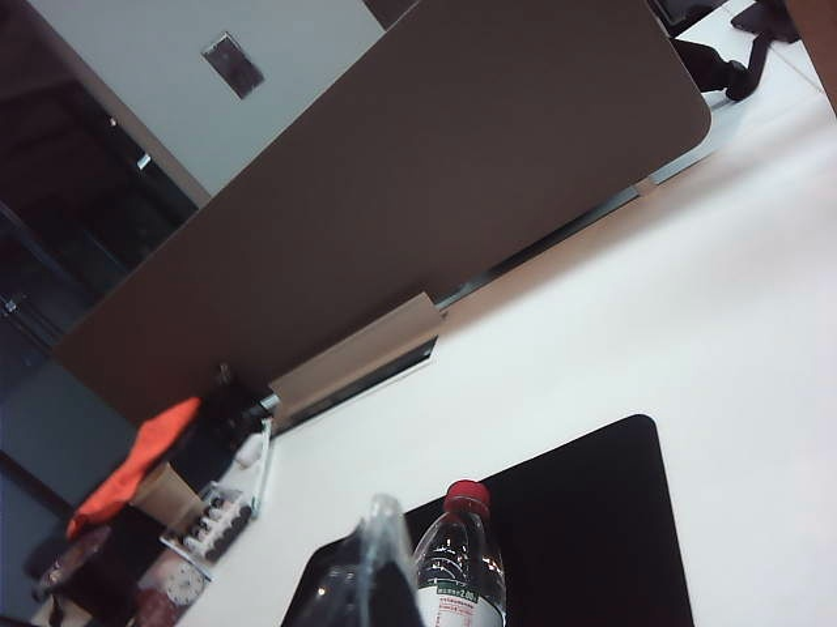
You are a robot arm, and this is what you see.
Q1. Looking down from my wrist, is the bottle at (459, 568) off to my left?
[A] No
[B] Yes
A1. A

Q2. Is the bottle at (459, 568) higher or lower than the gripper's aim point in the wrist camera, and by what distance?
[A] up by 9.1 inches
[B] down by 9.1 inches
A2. B

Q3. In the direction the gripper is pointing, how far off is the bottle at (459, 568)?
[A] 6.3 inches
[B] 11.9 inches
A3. A

